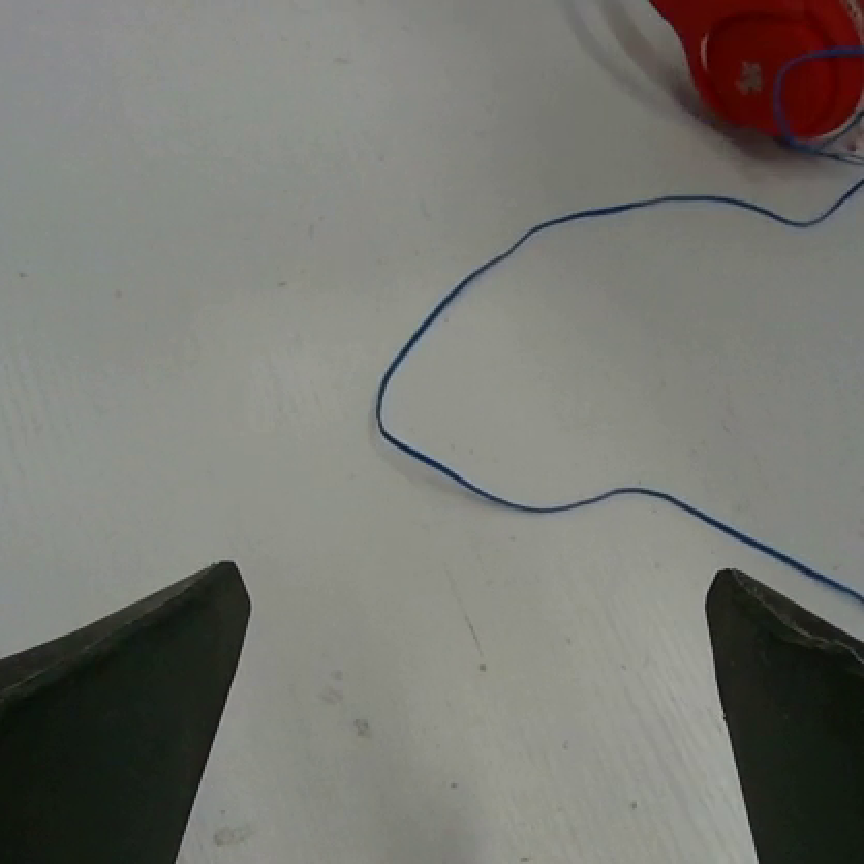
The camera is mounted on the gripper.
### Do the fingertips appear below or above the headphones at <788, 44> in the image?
In the image, the fingertips are below the headphones at <788, 44>.

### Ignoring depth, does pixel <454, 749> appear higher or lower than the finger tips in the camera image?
In the camera image, pixel <454, 749> appears lower than the finger tips.

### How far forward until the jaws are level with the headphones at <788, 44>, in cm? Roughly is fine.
Approximately 33 centimetres.

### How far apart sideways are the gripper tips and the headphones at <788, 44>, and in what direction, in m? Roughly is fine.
Close to 0.14 metres to the right.

